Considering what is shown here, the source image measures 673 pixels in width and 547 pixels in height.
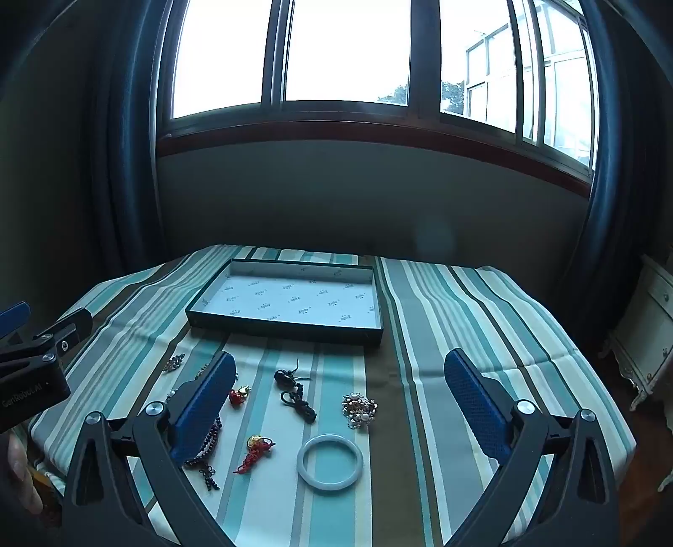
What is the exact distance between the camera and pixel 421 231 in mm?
915

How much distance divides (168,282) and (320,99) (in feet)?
2.813

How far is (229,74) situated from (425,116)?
0.825 m

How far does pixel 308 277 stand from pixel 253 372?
0.275 metres

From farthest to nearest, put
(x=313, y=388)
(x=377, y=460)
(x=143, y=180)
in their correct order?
(x=143, y=180) → (x=313, y=388) → (x=377, y=460)

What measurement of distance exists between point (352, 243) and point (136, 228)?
0.838 m

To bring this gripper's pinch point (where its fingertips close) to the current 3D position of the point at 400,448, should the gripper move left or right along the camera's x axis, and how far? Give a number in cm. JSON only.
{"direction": "right", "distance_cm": 6.8}

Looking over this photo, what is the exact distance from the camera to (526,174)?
75.8 centimetres

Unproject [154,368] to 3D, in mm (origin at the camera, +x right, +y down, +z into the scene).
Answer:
(-282, 132, 303)

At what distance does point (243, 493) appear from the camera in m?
0.179

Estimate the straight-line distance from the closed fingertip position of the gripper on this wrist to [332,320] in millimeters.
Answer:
313

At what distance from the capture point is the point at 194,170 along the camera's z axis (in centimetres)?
83.0

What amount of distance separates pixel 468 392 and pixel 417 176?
0.871m

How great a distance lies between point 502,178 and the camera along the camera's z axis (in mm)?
783

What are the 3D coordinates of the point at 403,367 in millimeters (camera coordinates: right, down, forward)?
(94, 122, 350)

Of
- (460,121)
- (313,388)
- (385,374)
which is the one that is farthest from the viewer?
(460,121)

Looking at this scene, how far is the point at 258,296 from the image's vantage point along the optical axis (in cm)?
49.7

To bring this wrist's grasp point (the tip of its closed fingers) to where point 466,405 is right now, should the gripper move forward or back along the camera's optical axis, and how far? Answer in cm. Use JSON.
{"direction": "back", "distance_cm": 4.4}

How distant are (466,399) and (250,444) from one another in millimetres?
244

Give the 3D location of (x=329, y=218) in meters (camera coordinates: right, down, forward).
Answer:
(-0.035, -0.230, 0.912)

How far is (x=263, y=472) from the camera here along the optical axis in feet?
0.675

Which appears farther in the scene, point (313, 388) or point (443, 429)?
point (313, 388)

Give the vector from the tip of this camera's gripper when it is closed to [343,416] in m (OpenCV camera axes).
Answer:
(0.005, 0.124, 0.150)

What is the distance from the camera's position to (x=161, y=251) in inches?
35.61

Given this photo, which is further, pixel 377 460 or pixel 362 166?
pixel 362 166

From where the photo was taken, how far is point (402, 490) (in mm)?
192
